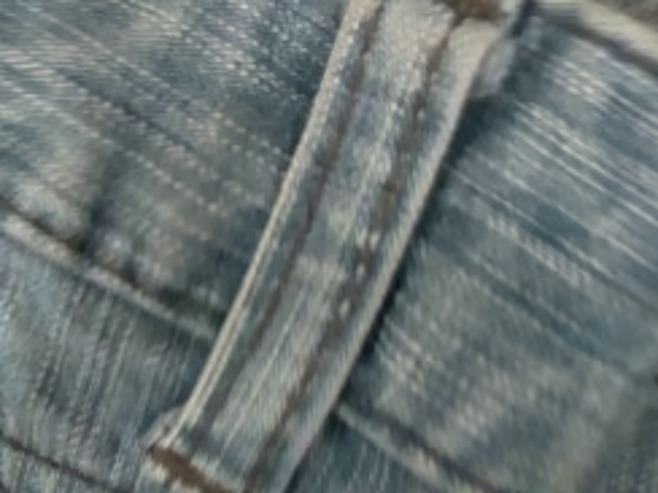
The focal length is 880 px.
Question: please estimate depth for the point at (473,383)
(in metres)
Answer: 0.073

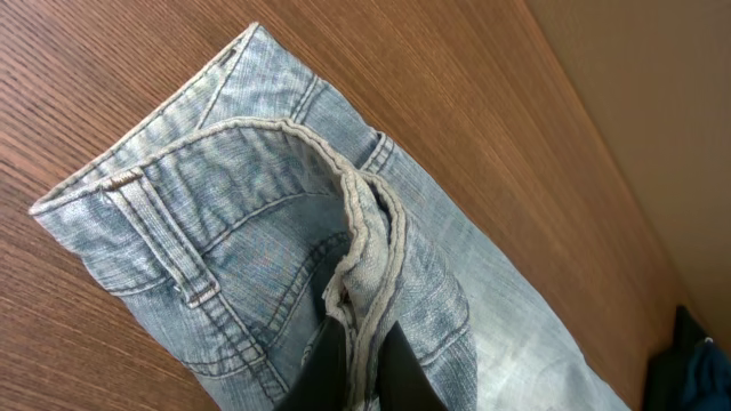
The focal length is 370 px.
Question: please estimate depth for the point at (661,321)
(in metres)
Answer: 0.525

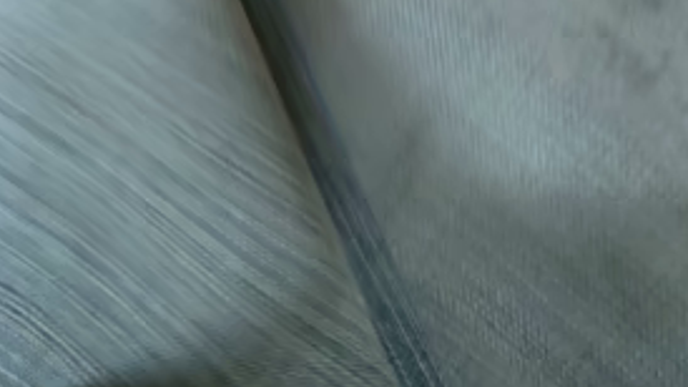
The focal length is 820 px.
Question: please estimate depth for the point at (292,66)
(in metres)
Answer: 0.114

